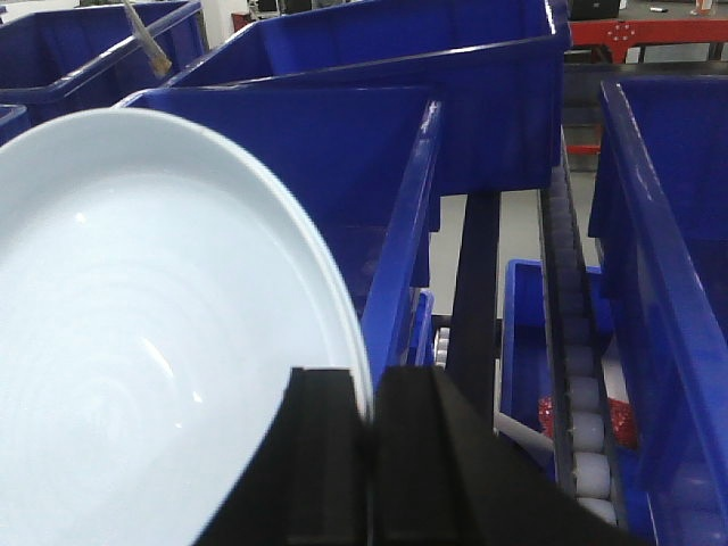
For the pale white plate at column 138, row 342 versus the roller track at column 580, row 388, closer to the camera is the pale white plate.
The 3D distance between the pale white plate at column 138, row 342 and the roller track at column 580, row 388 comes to 39.7 cm.
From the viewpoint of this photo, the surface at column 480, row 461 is 8.3 cm away.
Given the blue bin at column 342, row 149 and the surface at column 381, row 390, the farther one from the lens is the blue bin at column 342, row 149.
